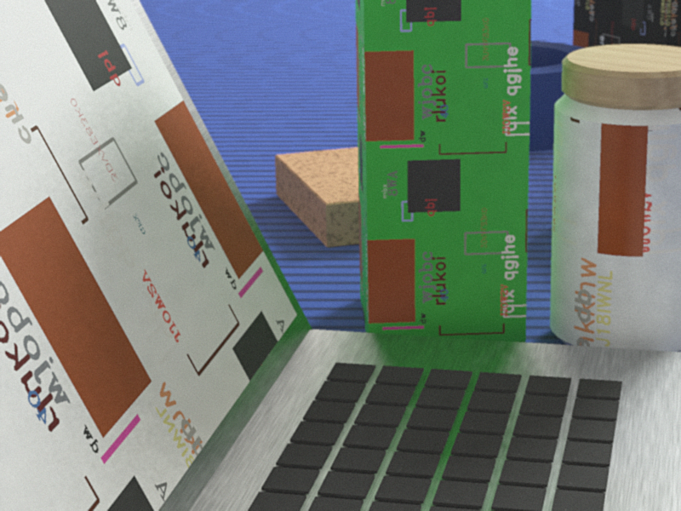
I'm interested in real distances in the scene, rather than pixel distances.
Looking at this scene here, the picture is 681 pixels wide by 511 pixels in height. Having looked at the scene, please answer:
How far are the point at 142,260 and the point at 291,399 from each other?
0.085 metres

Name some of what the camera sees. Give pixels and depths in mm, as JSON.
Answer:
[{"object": "jar", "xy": [618, 199], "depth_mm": 635}]

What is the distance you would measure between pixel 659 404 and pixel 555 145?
0.123 m

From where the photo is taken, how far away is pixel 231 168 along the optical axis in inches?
37.99

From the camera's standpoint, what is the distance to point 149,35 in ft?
2.106

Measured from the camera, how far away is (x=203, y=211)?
2.037 ft

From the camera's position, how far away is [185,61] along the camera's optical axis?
4.176 feet

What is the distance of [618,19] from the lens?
1081 millimetres

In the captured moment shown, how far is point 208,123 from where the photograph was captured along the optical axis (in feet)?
3.528

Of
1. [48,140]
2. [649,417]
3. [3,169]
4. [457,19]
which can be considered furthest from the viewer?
[457,19]

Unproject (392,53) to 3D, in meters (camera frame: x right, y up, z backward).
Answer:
(0.021, 0.080, -0.638)

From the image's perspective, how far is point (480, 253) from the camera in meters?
0.665

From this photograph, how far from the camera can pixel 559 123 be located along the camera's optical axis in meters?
0.650

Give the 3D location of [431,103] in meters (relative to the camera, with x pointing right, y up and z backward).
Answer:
(0.036, 0.061, -0.645)

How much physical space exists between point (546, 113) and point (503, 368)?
383 mm

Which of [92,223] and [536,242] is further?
[536,242]

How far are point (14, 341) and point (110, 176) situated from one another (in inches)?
4.33

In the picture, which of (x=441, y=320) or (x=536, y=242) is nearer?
(x=441, y=320)
